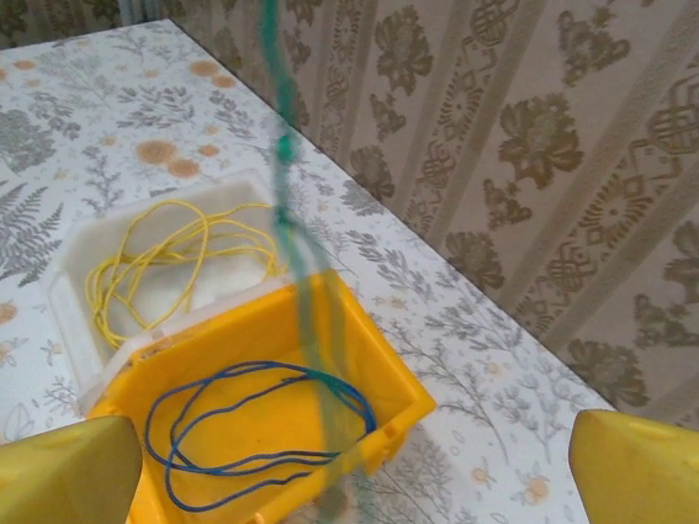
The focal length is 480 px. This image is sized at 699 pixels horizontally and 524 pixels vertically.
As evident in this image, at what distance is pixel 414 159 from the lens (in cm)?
44.6

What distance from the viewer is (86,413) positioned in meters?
0.299

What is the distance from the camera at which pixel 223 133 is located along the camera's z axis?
549mm

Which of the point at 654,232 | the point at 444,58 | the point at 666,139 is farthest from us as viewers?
the point at 444,58

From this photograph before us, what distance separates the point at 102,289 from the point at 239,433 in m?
0.152

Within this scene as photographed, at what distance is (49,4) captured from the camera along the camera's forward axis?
0.656m

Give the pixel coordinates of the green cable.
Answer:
(282, 143)

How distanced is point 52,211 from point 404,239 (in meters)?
0.334

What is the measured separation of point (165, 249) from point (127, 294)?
0.046 metres

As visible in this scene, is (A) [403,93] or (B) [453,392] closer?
(B) [453,392]

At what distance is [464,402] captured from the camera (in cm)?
37.8

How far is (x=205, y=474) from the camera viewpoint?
1.026 feet

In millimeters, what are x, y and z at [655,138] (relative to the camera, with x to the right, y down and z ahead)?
(183, -74, 284)

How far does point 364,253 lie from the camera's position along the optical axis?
1.519 ft

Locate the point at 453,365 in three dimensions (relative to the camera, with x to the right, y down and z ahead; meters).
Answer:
(0.085, 0.085, 0.398)

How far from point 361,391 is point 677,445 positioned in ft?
0.937

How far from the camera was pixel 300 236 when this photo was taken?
0.466m

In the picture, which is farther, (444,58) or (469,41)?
(444,58)
